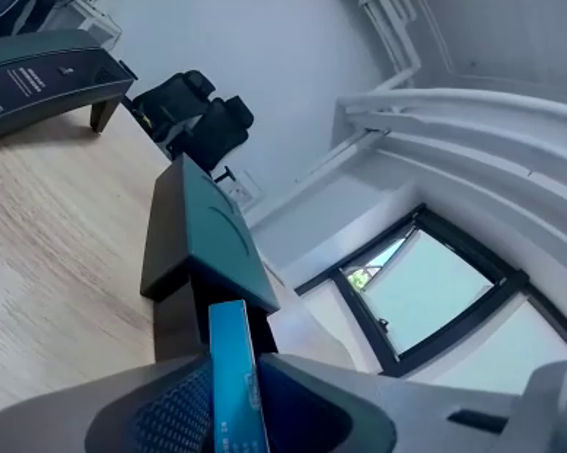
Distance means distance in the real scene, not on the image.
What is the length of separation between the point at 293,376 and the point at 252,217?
2.185 meters

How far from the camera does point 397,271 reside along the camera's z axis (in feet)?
5.778

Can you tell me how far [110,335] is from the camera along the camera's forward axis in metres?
0.113

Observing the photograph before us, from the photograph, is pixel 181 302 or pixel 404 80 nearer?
pixel 181 302

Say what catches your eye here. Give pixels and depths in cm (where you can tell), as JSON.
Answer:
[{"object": "small package", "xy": [232, 360]}, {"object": "container", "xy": [204, 239], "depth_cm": 19.6}]

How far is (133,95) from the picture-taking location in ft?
5.602

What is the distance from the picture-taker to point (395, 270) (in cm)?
177.6

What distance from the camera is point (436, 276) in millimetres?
1491

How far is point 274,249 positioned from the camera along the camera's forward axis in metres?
1.996

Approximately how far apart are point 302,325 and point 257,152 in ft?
6.862

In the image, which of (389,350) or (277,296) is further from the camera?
(389,350)

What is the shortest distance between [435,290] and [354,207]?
2.810ft

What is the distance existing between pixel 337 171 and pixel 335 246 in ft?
3.183

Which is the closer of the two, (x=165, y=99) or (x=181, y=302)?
(x=181, y=302)

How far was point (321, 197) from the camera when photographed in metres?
2.205

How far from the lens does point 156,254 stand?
0.186m

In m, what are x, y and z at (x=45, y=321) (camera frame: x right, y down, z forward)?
(-0.140, 0.055, 0.078)

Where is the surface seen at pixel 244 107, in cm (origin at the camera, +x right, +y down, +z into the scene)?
(-34.5, -116.9, 201.4)
